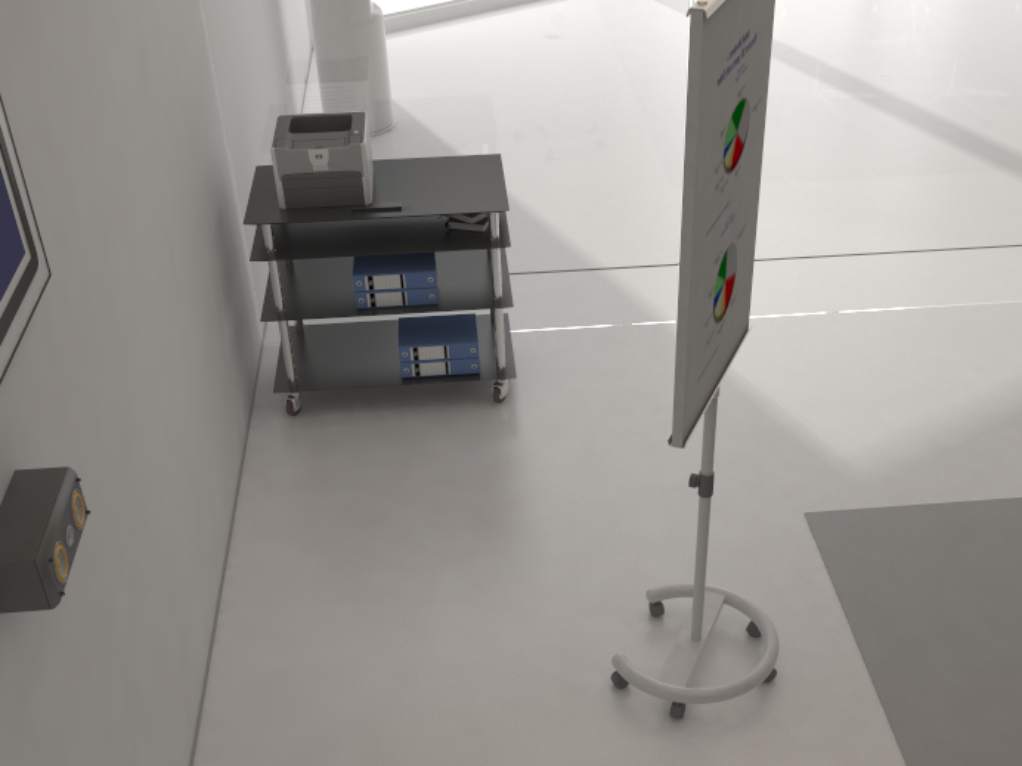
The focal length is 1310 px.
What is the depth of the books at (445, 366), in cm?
543.2
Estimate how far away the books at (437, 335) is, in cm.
538.8
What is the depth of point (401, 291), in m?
5.196
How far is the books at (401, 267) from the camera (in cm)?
519.0
